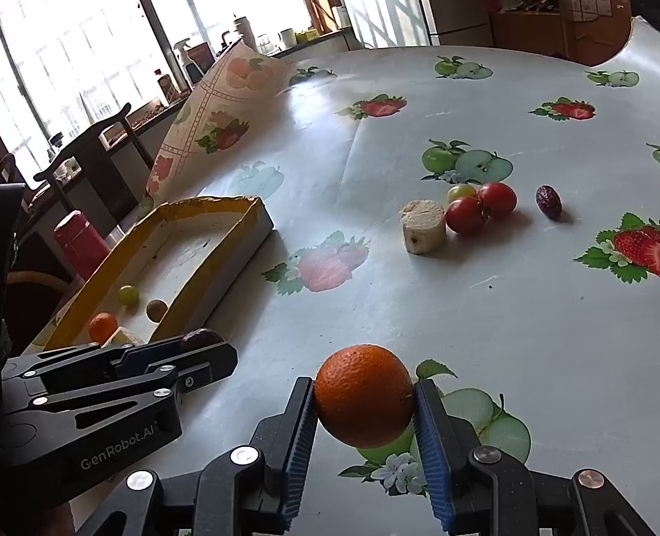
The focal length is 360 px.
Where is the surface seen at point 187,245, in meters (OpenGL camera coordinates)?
(-0.173, 0.029, -0.409)

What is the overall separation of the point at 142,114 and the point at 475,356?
5.241 ft

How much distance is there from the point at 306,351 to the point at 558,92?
1.553ft

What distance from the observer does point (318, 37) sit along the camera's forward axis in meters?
1.572

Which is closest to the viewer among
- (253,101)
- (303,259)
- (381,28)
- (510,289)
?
(510,289)

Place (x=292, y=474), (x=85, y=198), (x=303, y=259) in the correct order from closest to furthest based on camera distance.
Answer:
(x=292, y=474), (x=303, y=259), (x=85, y=198)

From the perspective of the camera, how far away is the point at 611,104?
0.325 m

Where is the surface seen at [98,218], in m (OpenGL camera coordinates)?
(-0.903, 0.208, -1.161)

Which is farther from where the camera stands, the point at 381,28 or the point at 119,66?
the point at 381,28

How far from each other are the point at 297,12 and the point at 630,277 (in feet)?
6.510

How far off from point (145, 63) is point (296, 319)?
1.613 meters

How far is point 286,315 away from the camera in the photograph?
26.5cm

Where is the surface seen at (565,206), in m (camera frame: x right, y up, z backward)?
(0.189, 0.054, -0.239)

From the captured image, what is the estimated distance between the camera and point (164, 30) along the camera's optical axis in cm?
118.1

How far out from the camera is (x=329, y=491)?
0.148 meters

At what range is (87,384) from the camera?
15.0 cm

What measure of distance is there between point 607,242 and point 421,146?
8.77 inches

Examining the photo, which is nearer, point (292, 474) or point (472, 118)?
point (292, 474)

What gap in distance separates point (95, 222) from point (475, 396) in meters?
1.424

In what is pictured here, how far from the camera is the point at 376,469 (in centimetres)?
15.0

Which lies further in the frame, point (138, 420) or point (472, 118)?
point (472, 118)

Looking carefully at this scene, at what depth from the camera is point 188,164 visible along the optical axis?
0.539m

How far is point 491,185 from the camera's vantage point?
0.258 meters
